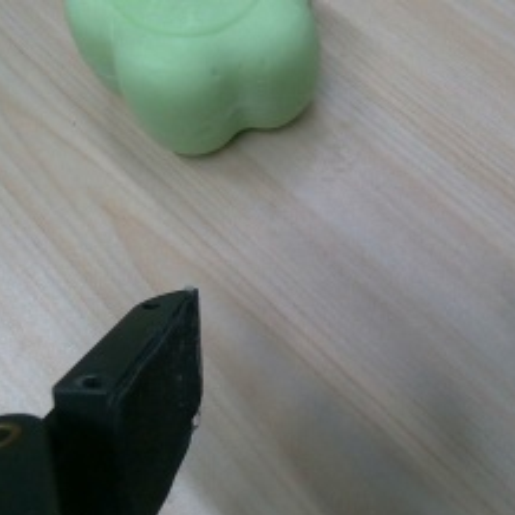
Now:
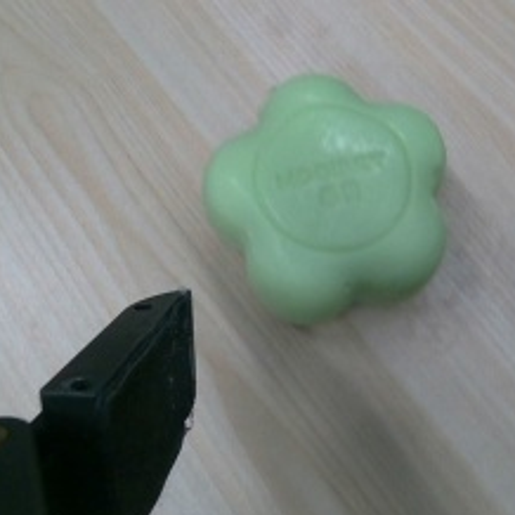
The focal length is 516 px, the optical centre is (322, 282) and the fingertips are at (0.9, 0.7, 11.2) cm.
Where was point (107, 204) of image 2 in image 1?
out of view
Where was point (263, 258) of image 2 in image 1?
[127, 57]
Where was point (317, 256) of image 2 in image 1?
[177, 43]
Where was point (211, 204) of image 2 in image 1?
[73, 20]
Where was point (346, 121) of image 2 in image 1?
out of view
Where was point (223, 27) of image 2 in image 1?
out of view
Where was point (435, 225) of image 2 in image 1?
[296, 8]
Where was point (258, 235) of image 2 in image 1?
[119, 35]
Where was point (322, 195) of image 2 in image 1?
out of view
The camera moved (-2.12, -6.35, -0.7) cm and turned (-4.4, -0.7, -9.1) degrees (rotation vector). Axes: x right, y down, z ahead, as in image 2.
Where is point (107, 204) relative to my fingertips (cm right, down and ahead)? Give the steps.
In image 1: out of view, so can't triangulate
Estimated depth ≈ 15.8 cm
Right of the camera = (x - centre x) × depth / focal length = (107 - 322) × 15.8 / 516 = -6.6 cm
Down from the camera = (y - centre y) × depth / focal length = (204 - 282) × 15.8 / 516 = -2.4 cm
From the fingertips = (right, down, depth) - fingertips = (-6.6, -2.4, 15.8) - (0.9, 0.7, 11.2) = (-7.5, -3.1, 4.6) cm
Would the fingertips close on that exact spot? no
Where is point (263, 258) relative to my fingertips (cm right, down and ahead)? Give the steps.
In image 1: (127, 57)
Lens distortion: small
Without the rotation = (127, 57) rotated by (4.4, 0.7, 9.1) degrees = (169, -20)
Shift in y = -20 - 258 = -278 px
Pixels from centre = -20 - 282 = -302 px
Depth = (focal length × move down - pixels from centre × move ahead) / shift = (516 × (-6.35) - (-302) × (-0.7)) / (-278) = (-3276.6 - 211.4) / (-278) = -3488 / (-278) = 12.5 cm
Right of the camera = (x - centre x) × depth / focal length = (263 - 322) × 12.5 / 516 = -1.4 cm
Down from the camera = (y - centre y) × depth / focal length = (258 - 282) × 12.5 / 516 = -0.6 cm
From the fingertips = (right, down, depth) - fingertips = (-1.4, -0.6, 12.5) - (0.9, 0.7, 11.2) = (-2.3, -1.3, 1.3) cm
Would the fingertips close on that exact spot? no
